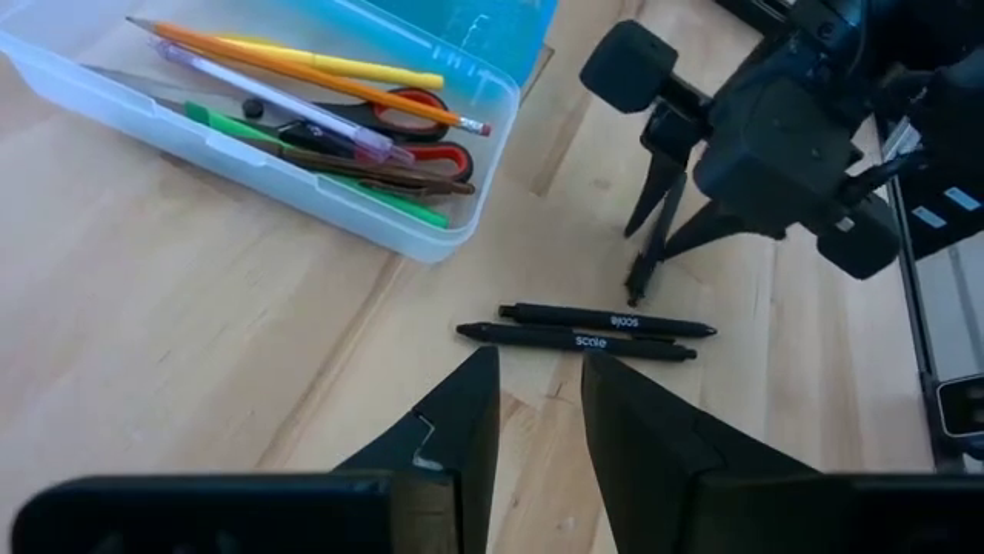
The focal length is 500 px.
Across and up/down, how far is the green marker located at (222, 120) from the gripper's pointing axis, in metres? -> left 0.138 metres, up 0.047 metres
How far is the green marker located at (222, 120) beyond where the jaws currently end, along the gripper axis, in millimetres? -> 145 millimetres
